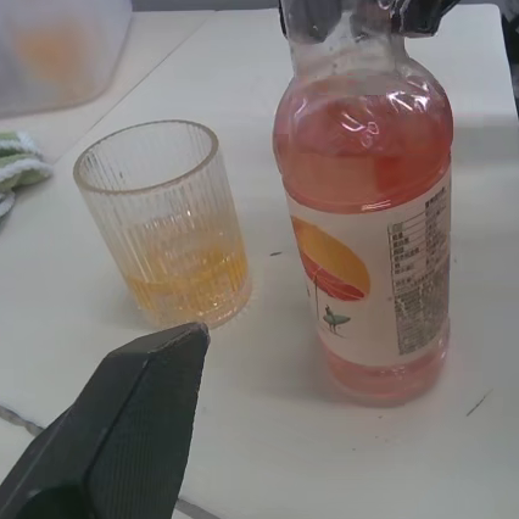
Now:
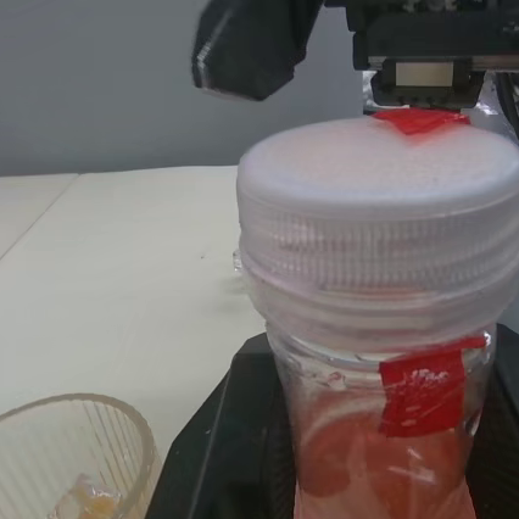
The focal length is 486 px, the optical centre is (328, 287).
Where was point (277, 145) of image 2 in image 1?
out of view
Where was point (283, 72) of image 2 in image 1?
out of view
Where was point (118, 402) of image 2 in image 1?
[202, 128]
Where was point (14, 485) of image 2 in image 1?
[136, 169]
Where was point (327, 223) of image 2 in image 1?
out of view
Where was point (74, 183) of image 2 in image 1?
[211, 18]
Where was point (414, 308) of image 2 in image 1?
out of view
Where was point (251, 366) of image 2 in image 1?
on the gripper
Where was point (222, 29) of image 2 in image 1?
out of view
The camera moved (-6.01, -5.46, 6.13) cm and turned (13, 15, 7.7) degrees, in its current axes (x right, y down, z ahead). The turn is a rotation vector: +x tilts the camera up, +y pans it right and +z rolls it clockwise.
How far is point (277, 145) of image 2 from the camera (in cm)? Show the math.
In image 1: out of view, so can't triangulate
Estimated depth ≈ 6.5 cm
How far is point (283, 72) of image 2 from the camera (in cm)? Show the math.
In image 1: out of view, so can't triangulate
Estimated depth ≈ 12.3 cm
